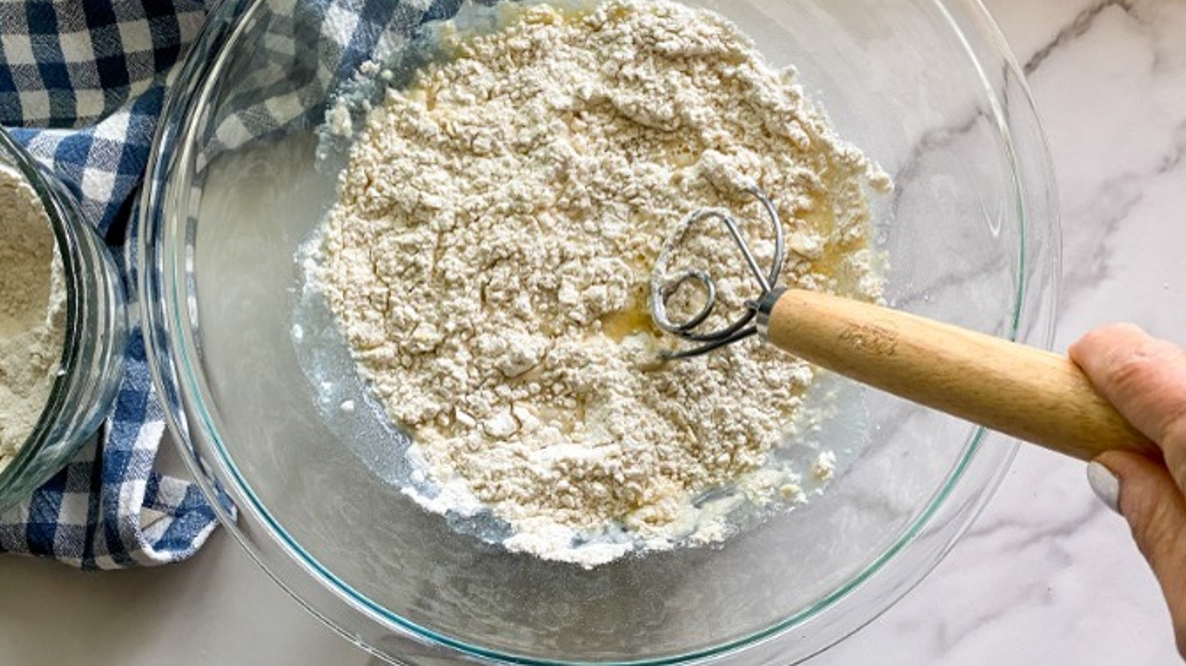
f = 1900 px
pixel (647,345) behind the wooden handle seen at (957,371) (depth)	0.120 m
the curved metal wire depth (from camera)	0.627 m
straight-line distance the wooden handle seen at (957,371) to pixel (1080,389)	0.033 m
